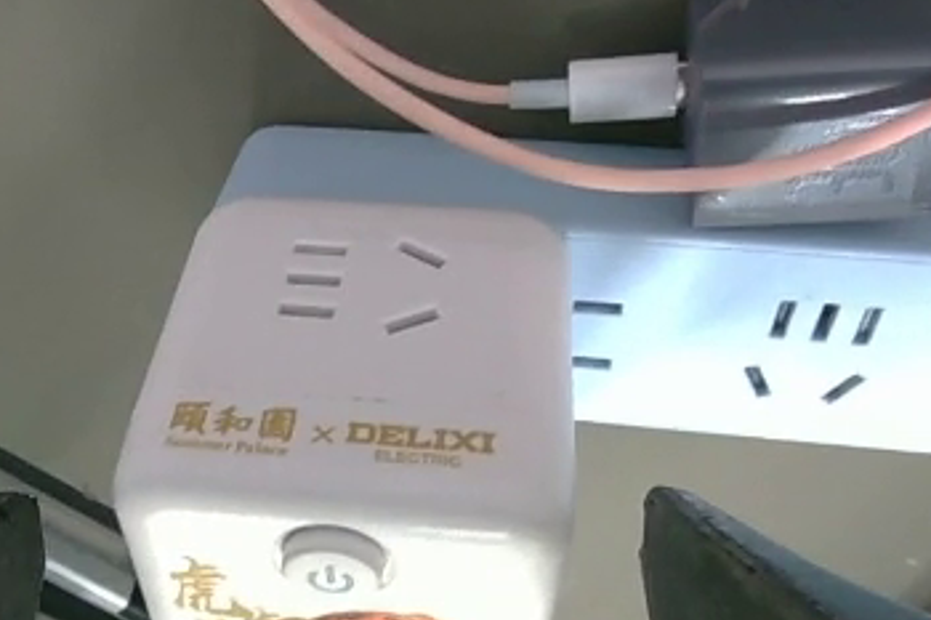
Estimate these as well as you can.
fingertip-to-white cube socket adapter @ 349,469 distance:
3.3 centimeters
